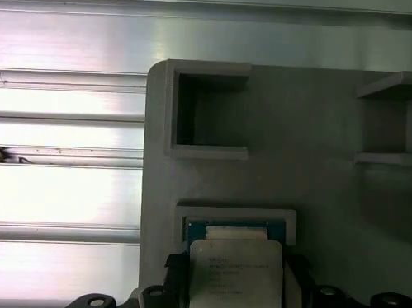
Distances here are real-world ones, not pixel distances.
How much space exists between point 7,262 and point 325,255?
0.163 meters

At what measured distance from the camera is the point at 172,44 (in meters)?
0.167

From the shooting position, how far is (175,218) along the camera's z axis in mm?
154

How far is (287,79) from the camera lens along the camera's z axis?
0.532ft

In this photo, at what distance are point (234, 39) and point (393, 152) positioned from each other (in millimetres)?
100

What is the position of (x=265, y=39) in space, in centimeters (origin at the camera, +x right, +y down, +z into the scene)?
(3.1, -6.0, 16.7)

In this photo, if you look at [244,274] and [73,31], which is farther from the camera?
[73,31]

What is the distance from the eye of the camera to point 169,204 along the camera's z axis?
0.164 m

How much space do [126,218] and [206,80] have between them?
0.272ft

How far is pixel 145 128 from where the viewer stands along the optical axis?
6.45 inches

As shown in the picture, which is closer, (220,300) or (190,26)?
(220,300)

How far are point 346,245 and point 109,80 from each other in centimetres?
14.9

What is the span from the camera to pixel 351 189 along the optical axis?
164mm

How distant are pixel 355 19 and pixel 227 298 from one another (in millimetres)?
155

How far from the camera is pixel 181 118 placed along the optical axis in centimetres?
13.3

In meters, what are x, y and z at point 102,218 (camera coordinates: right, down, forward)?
(-0.053, 0.033, 0.171)

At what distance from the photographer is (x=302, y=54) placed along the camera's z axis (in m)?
0.167

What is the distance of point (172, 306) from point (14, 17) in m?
0.160

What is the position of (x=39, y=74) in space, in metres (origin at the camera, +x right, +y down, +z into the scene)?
(-0.086, -0.041, 0.169)

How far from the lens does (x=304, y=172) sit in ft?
0.538
